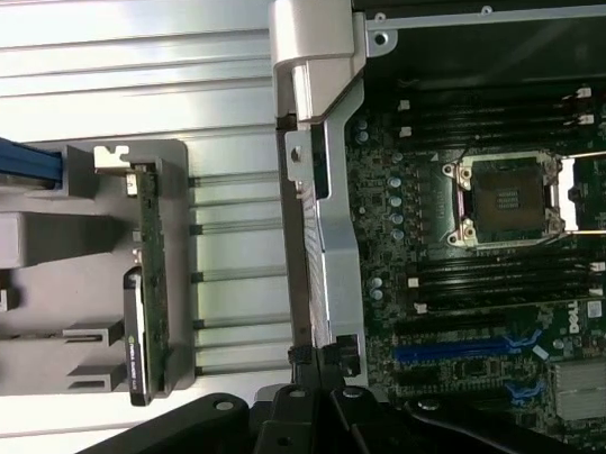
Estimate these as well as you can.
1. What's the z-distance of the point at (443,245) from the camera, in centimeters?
35.6
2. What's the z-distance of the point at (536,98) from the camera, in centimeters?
35.5
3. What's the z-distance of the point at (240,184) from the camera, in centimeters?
36.8
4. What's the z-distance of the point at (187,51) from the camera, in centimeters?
36.4
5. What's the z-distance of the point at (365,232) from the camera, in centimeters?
35.4
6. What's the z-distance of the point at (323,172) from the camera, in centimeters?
21.8
